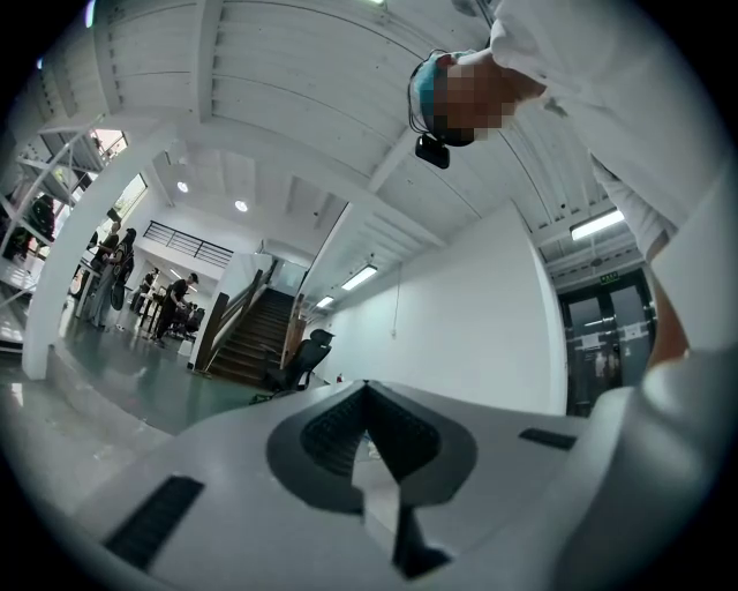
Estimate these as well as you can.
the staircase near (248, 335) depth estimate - 319 centimeters
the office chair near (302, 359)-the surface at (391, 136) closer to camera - the surface at (391, 136)
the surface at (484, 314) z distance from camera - 145 centimeters
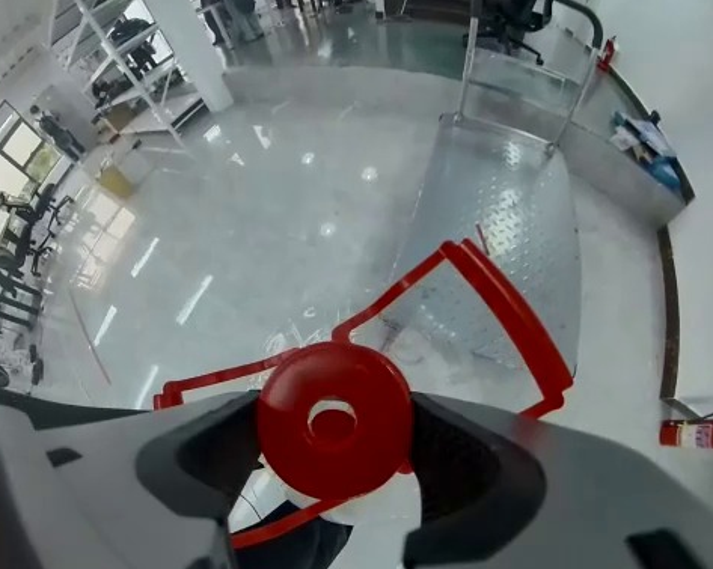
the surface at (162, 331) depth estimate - 90 centimeters
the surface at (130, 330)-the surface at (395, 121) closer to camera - the surface at (130, 330)
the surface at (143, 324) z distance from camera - 93 centimeters
